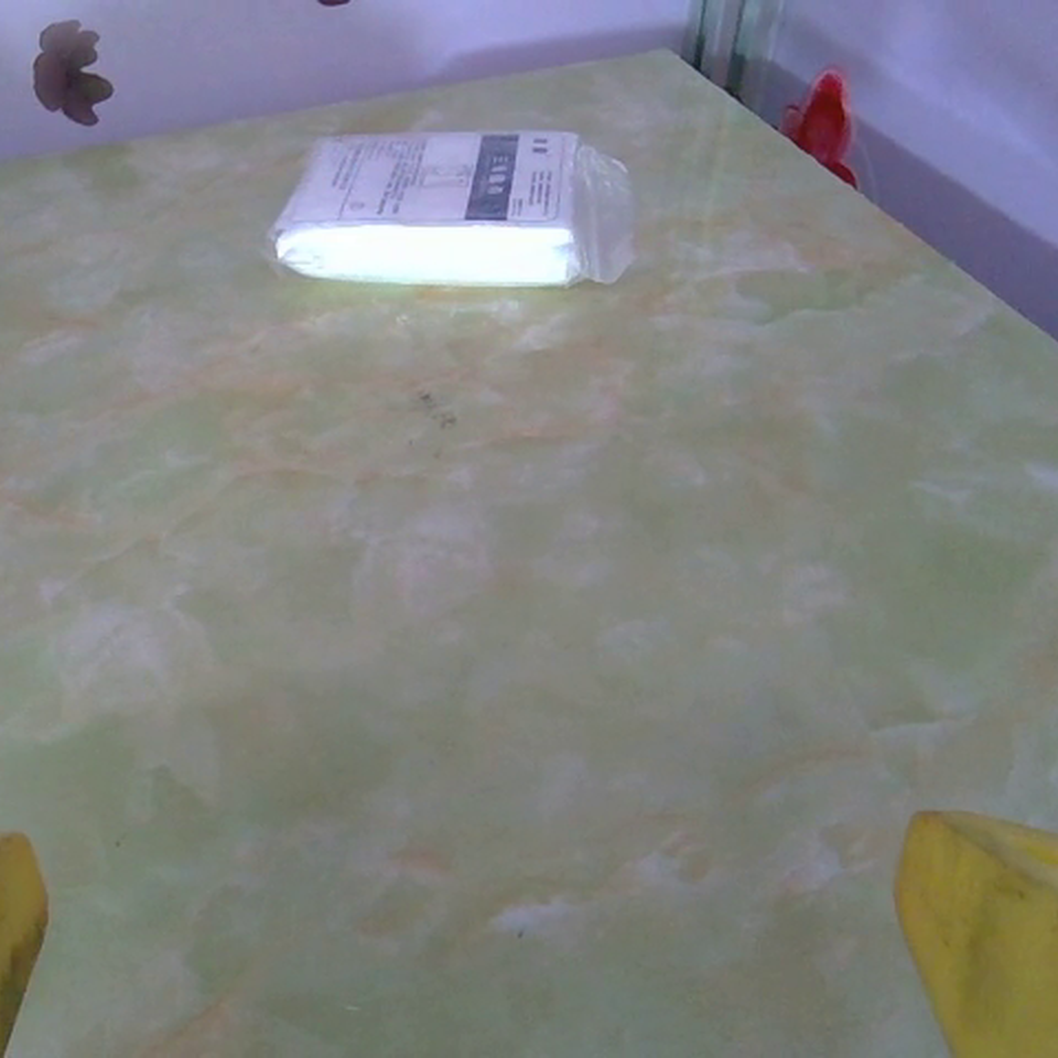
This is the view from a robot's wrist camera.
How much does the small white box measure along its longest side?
0.123 m
